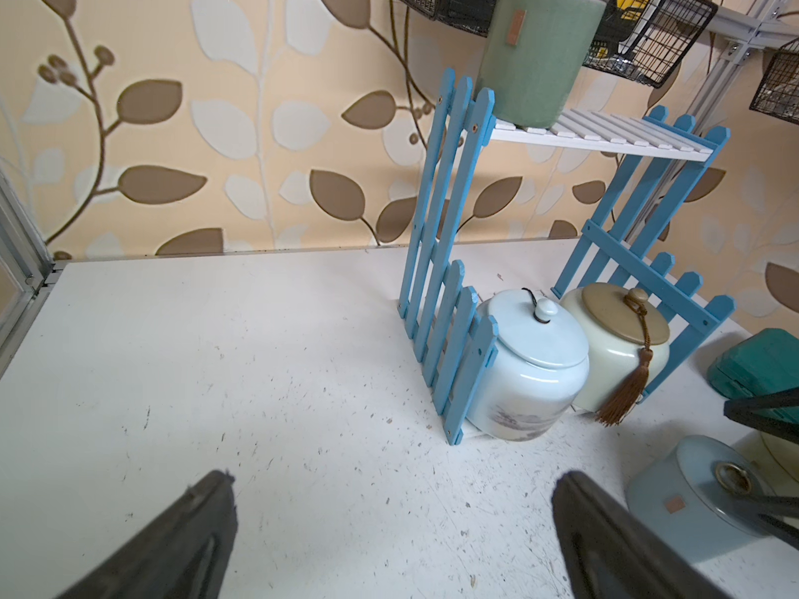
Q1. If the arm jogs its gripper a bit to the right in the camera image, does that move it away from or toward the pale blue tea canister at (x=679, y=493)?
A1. toward

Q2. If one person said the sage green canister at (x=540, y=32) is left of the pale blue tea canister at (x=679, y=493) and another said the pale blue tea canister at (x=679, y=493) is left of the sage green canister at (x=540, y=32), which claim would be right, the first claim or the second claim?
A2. the first claim

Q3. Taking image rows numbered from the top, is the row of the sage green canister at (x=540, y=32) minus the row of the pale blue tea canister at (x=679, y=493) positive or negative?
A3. negative

